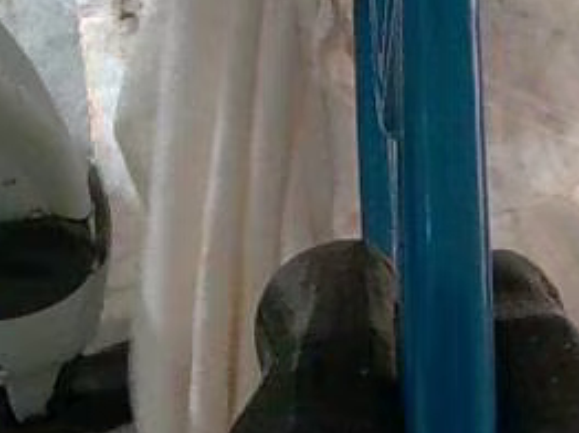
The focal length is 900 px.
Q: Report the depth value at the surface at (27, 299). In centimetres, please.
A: Approx. 48.2 centimetres
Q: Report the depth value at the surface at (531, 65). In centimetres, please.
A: Approx. 102.1 centimetres
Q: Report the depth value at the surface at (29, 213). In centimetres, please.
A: Approx. 43.5 centimetres
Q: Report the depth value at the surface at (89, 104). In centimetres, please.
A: Approx. 99.5 centimetres
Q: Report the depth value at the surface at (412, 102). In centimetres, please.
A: Approx. 6.7 centimetres
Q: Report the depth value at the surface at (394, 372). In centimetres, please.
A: Approx. 6.8 centimetres
